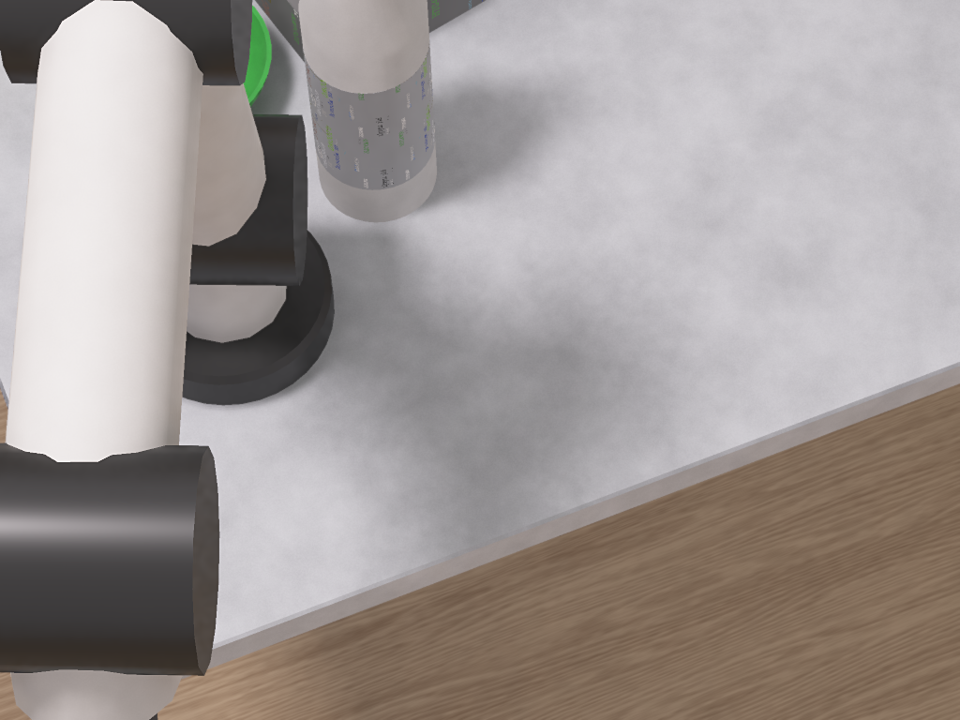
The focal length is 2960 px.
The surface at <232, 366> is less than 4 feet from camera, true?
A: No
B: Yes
A
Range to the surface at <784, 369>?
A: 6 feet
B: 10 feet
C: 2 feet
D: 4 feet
A
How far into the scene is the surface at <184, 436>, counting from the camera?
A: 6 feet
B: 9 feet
A
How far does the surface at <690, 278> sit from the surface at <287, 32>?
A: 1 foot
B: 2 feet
A
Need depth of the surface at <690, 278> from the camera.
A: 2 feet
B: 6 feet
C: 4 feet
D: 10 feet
B
